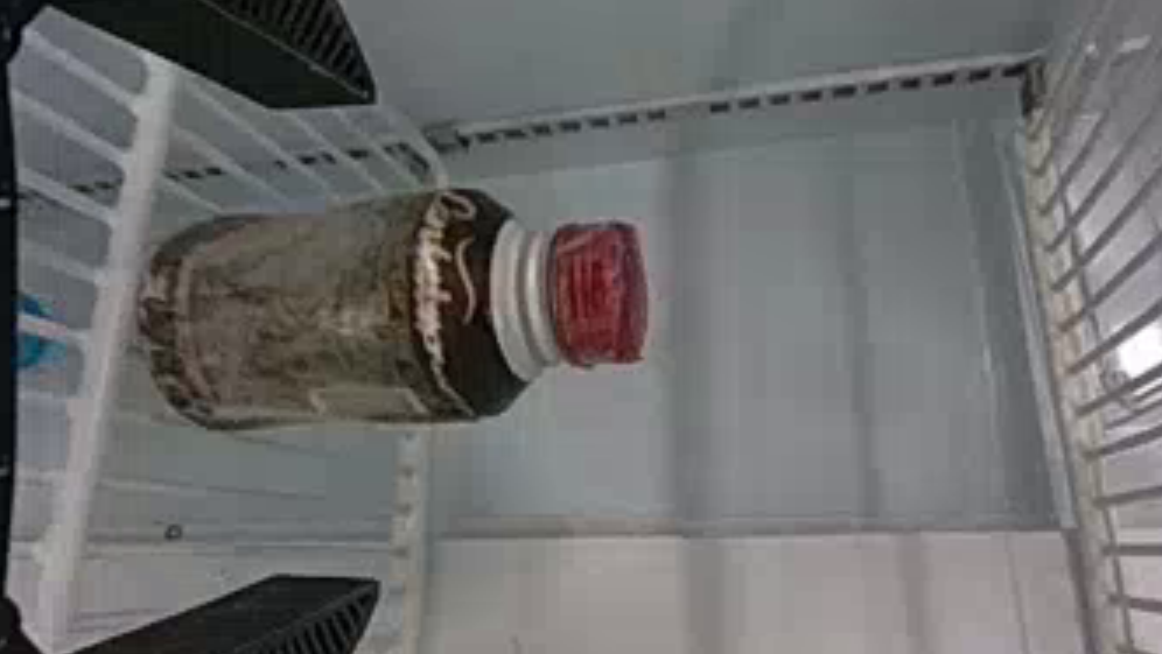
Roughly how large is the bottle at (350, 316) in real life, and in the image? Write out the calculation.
Actual size ≈ 13.1 cm
Edge pixels: (140, 337), (644, 287)
Apparent size = √((644 − 140)² + (337 − 287)²) = 506 px
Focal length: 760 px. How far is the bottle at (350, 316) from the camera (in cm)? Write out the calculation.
Distance from the camera = focal length × actual size ÷ apparent size = 760 × 13.1 ÷ 506 = 19.7 cm
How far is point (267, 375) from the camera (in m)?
0.191
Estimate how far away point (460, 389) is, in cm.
18.7
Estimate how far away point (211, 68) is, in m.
0.141
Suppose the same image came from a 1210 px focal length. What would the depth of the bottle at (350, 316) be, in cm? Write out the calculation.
Distance from the camera = focal length × actual size ÷ apparent size = 1210 × 13.1 ÷ 506 = 31.3 cm
